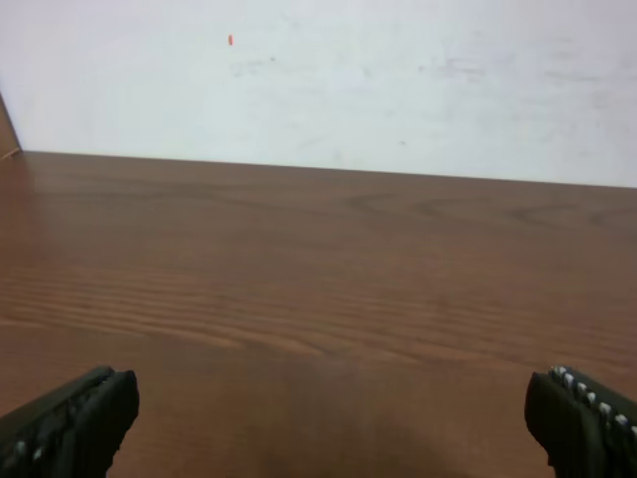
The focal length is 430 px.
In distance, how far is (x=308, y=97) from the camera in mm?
574

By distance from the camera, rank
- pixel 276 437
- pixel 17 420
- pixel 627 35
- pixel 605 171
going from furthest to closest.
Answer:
pixel 605 171 > pixel 627 35 > pixel 276 437 > pixel 17 420

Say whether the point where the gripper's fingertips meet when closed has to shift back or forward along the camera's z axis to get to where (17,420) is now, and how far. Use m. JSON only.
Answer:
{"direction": "back", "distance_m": 0.026}

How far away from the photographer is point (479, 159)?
1.919ft

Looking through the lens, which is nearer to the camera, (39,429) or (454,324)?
(39,429)

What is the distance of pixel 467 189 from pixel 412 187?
74 mm

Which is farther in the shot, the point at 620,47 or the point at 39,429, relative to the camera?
the point at 620,47

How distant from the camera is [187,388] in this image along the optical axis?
29.9 centimetres

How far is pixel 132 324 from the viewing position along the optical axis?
1.160 ft

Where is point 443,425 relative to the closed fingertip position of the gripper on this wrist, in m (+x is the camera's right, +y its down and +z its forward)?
(0.078, 0.086, 0.176)

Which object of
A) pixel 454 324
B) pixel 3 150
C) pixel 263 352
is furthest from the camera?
pixel 3 150

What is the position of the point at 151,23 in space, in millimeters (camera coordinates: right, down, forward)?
(-211, -274, 553)

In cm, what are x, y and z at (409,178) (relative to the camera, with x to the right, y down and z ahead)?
(12.6, -8.3, 59.2)

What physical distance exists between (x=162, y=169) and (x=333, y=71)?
0.275 metres

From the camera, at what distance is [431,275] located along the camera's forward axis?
0.405 meters

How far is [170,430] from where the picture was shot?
272mm

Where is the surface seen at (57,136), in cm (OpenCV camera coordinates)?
(-39.1, -15.5, 65.9)

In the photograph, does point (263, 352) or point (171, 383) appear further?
point (263, 352)

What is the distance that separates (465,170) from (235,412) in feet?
1.498

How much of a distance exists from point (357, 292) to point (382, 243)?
87 mm

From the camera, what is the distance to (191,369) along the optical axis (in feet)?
1.030

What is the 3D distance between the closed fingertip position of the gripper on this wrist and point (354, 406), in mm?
207

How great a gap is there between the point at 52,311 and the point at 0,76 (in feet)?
1.464

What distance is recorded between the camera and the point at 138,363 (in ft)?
1.049

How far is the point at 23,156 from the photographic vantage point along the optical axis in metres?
0.662

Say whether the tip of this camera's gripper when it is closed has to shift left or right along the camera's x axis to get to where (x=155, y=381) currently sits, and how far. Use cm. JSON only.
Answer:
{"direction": "left", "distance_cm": 11.7}

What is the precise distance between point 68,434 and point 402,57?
1.785 feet
